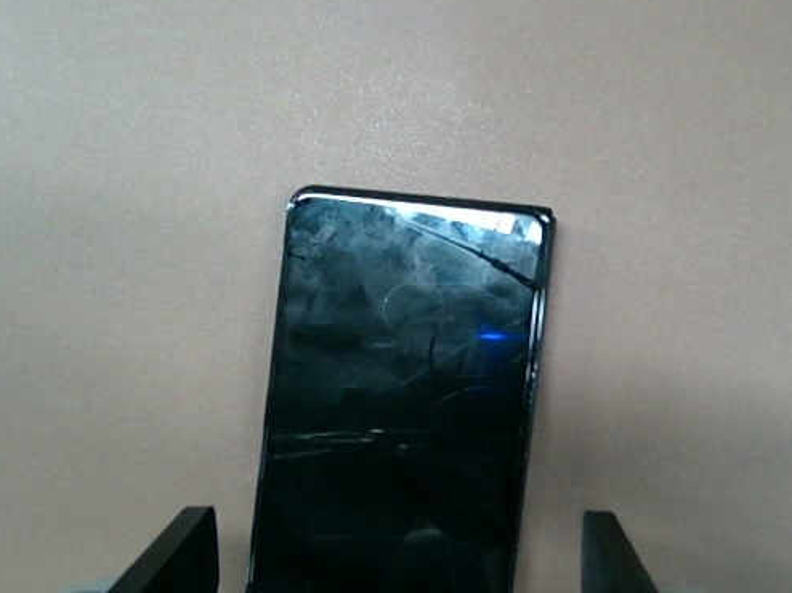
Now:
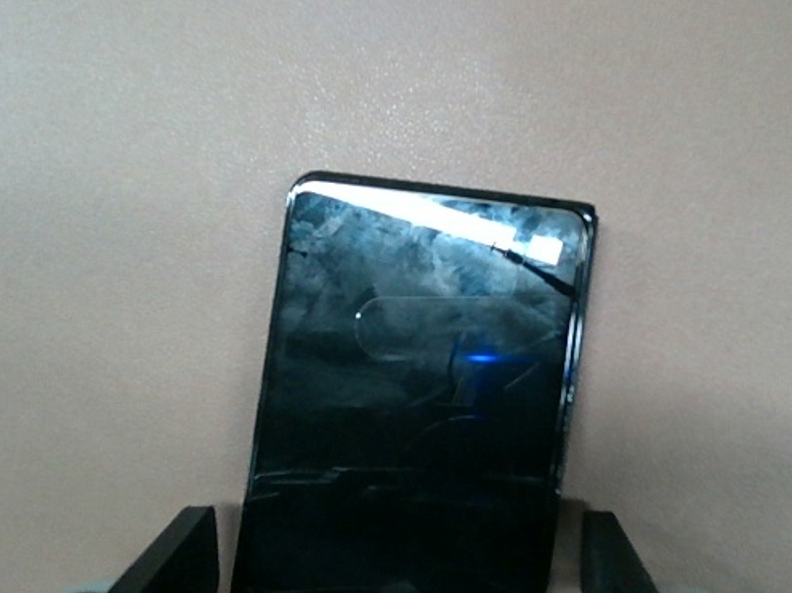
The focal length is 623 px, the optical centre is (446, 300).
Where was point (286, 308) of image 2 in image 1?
[289, 305]
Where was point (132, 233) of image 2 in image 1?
[152, 242]
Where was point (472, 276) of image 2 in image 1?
[447, 273]
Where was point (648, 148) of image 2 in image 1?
[601, 155]
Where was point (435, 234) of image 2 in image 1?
[414, 238]
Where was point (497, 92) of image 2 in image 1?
[467, 109]
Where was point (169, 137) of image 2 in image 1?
[181, 157]
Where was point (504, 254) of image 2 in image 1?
[474, 253]
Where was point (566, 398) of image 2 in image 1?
[531, 374]
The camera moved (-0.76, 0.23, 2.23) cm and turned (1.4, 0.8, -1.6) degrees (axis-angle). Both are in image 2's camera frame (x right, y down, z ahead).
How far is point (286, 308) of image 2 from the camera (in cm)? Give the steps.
In image 1: (289, 305)
Lens distortion: small
Corrected for the turn = (289, 305) rotated by (-1.4, -0.8, 1.6) degrees = (279, 316)
Shift in y = 316 - 308 = 8 px, too small to triangulate
Depth ~ 14.9 cm
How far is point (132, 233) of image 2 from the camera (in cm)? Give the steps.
In image 1: (152, 242)
Lens distortion: small
Corrected for the turn = (152, 242) rotated by (-1.4, -0.8, 1.6) degrees = (143, 249)
Shift in y = 249 - 233 = 16 px
Pixels from centre = 249 - 300 = -51 px
Depth = (focal length * move down - pixels from centre * move ahead) / shift = (623 * 0.23 - (-51) * 2.23) / 16 = (143.29 - (-113.73)) / 16 = 257.02 / 16 = 16.1 cm
